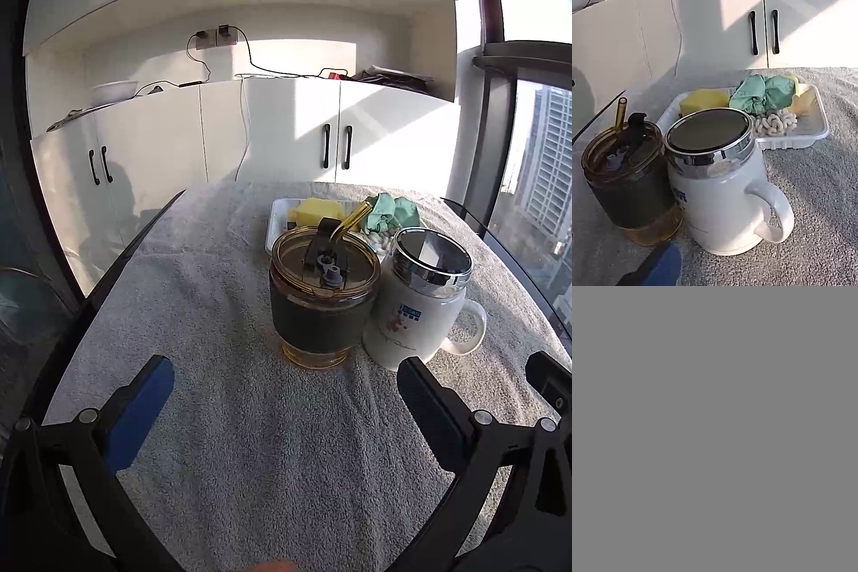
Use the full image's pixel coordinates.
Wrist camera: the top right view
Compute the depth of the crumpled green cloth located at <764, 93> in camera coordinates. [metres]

Its depth is about 0.400 m.

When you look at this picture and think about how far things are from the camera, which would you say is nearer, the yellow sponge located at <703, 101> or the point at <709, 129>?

The point at <709, 129>, by the look of it.

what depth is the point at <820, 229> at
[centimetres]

Roughly 25.3 cm from the viewpoint.

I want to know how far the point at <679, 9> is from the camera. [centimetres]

Roughly 74.4 cm from the viewpoint.

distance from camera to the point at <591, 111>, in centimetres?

The point at <591, 111> sits about 101.1 cm away.

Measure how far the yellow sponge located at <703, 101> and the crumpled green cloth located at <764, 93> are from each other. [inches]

It's about 4.1 in.

